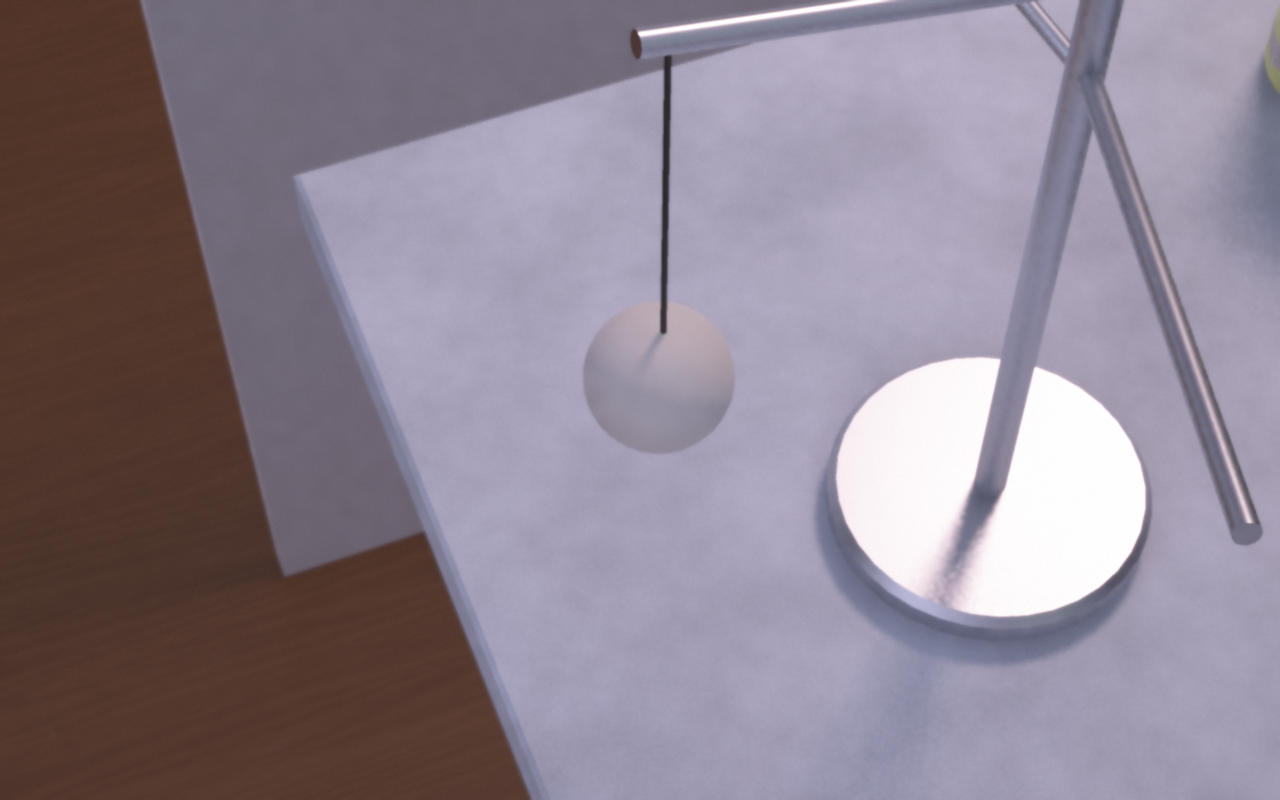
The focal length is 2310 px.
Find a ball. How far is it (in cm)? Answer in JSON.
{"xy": [658, 378], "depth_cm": 62.6}
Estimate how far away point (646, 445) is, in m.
0.638
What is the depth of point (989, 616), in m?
0.738
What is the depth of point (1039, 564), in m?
0.749
